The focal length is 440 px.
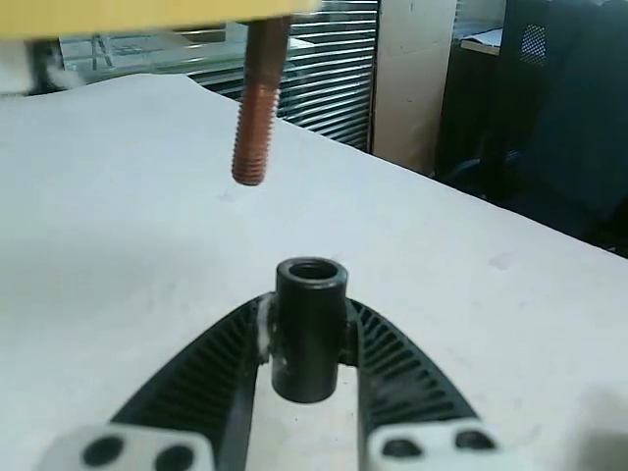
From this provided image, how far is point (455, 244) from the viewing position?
0.400 metres

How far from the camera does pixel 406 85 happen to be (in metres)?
1.320

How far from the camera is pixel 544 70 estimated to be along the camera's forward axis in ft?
1.548

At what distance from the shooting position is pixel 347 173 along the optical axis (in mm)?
495

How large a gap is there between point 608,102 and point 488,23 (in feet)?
4.446

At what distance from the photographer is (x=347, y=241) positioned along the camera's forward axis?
0.381m

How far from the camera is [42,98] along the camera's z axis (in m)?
0.563

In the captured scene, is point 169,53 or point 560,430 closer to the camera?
point 560,430

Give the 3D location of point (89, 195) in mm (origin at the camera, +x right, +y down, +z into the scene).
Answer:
(-205, -35, 390)

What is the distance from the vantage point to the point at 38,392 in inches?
9.02

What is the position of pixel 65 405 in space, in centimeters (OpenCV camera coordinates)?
(-13.1, 8.6, 22.5)

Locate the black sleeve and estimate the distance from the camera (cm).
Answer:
[309, 329], 12.3 cm

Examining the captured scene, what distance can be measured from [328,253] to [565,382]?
0.616 feet

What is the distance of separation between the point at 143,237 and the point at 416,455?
0.318 m

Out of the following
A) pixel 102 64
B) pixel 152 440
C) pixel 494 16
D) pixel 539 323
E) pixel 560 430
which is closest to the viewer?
pixel 152 440

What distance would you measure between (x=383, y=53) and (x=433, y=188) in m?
0.792

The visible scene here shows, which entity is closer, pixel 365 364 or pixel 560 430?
pixel 365 364

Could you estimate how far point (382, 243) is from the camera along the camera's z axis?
386 mm
